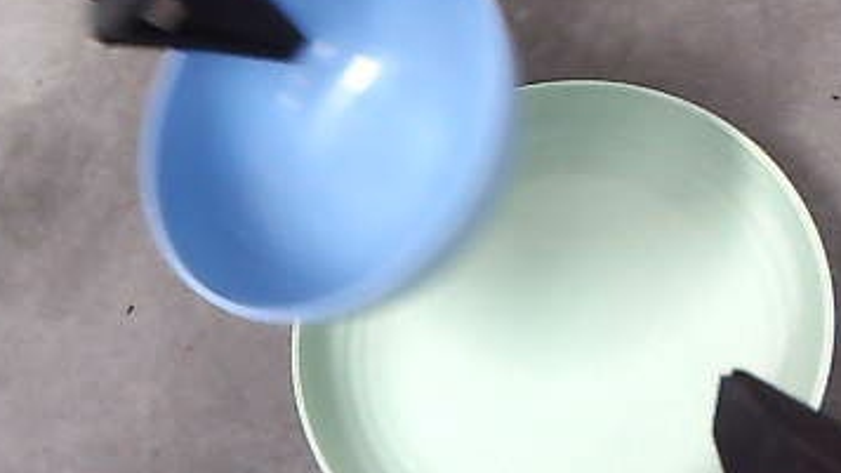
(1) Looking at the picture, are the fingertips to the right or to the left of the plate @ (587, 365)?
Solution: Left.
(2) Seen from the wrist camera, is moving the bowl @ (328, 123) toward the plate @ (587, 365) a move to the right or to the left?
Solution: Right.
